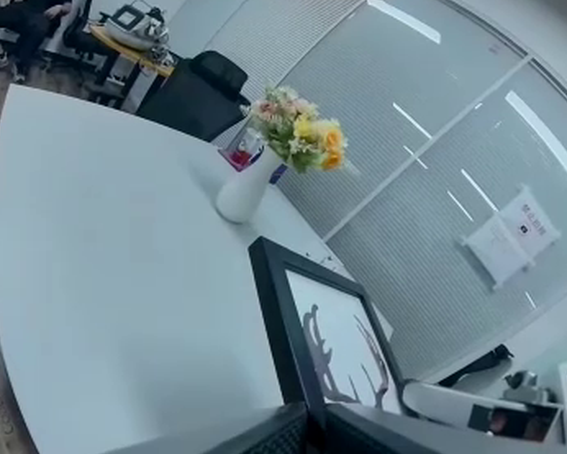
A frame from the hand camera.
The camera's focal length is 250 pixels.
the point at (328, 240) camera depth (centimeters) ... 153
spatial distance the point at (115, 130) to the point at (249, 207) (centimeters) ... 41
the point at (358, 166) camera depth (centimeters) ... 146
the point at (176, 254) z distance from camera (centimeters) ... 42
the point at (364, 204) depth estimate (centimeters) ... 143
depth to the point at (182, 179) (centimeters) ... 64
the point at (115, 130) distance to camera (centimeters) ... 59
